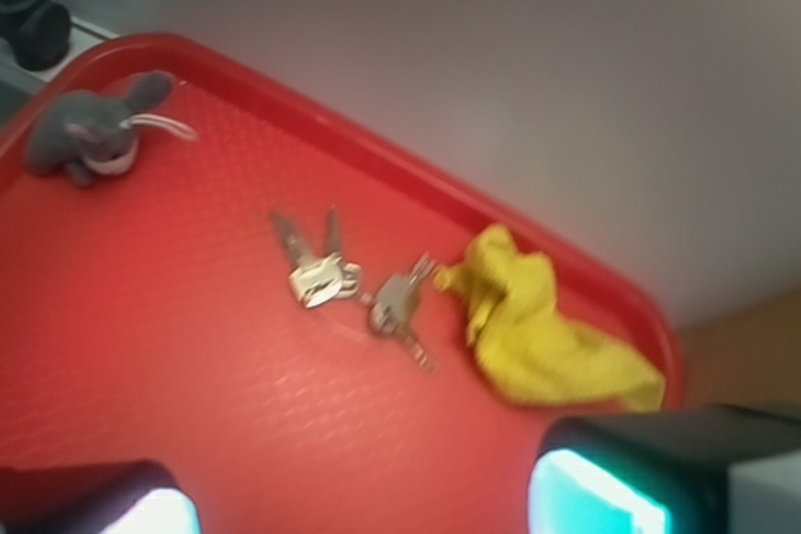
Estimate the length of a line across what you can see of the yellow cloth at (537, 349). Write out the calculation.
True size ≈ 5.7 cm
Endpoints: (497, 390), (570, 318)
Apparent size = sqrt((570 - 497)^2 + (390 - 318)^2) = 103 px
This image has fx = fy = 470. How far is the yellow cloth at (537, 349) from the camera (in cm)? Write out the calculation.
Distance from the camera = focal length * true size / apparent size = 470 * 5.7 / 103 = 26.0 cm
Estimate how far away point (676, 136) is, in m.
0.22
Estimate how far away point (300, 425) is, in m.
0.23
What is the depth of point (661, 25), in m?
0.19
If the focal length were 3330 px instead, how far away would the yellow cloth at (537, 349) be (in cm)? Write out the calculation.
Distance from the camera = focal length * true size / apparent size = 3330 * 5.7 / 103 = 184.3 cm
